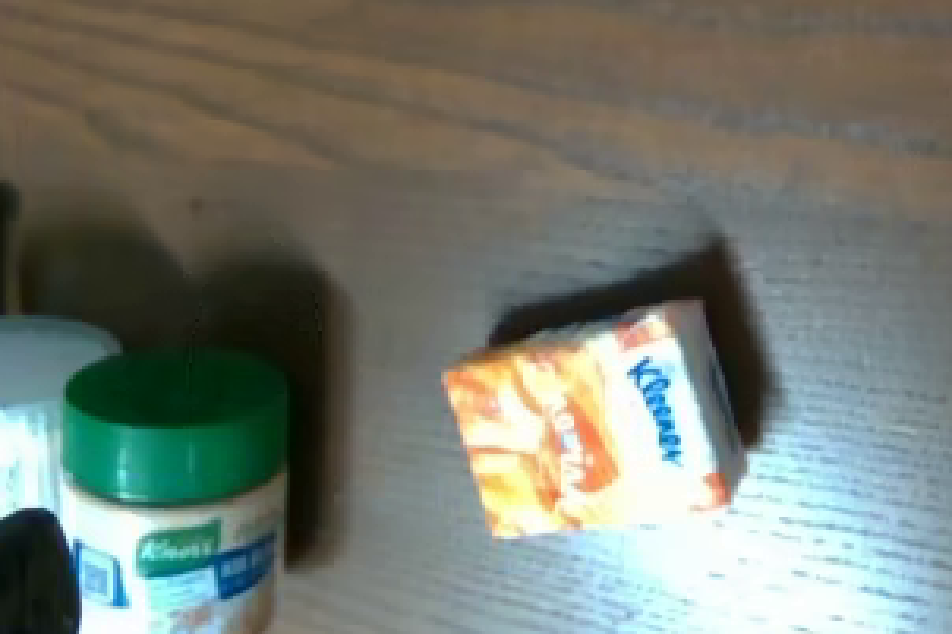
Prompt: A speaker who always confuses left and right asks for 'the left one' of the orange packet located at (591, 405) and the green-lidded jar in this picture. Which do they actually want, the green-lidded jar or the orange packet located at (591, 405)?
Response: the orange packet

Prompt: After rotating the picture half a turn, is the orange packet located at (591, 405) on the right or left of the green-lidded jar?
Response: left

